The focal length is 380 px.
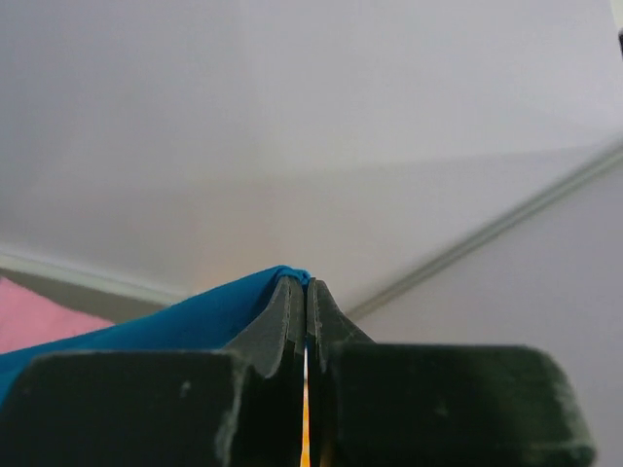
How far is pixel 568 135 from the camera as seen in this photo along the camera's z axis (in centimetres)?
75.6

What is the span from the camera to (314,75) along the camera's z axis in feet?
1.75

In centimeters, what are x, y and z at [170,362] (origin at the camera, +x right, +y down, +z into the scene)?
(-1.2, 1.1, 3.3)

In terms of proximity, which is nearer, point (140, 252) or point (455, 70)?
point (455, 70)

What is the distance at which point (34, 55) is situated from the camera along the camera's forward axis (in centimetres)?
43.6

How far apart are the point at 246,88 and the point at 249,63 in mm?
35

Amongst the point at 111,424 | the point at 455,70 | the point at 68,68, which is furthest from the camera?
the point at 455,70

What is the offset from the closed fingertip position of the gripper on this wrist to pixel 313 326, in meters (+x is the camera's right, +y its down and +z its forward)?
(0.004, 0.003, -0.058)

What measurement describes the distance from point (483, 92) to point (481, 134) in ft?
0.31

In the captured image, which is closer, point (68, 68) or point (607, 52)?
point (68, 68)

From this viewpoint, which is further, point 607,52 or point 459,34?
point 607,52

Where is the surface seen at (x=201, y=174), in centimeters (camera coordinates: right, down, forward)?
(-18.1, -10.0, 62.7)

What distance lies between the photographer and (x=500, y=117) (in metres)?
0.68

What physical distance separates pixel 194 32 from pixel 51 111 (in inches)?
8.51

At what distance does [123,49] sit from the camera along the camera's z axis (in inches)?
17.80

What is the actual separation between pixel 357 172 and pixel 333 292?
43.2 cm

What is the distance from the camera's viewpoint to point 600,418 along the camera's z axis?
0.69m

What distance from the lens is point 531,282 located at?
0.84m

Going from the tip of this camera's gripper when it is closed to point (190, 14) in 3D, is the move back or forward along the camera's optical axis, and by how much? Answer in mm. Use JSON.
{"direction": "forward", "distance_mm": 290}

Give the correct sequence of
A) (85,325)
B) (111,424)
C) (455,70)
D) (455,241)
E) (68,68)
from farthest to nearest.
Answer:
(455,241)
(85,325)
(455,70)
(68,68)
(111,424)

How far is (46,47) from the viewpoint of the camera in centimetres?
43.2

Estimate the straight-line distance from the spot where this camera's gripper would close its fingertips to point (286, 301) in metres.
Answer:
0.04

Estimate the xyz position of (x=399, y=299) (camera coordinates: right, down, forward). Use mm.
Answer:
(239, 174, 1046)

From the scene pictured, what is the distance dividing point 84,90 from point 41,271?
14.74 inches

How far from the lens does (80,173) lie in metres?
0.57

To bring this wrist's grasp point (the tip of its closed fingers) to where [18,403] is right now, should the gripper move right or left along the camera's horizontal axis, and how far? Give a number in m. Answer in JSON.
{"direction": "left", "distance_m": 0.021}

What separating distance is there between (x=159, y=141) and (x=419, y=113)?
0.41m
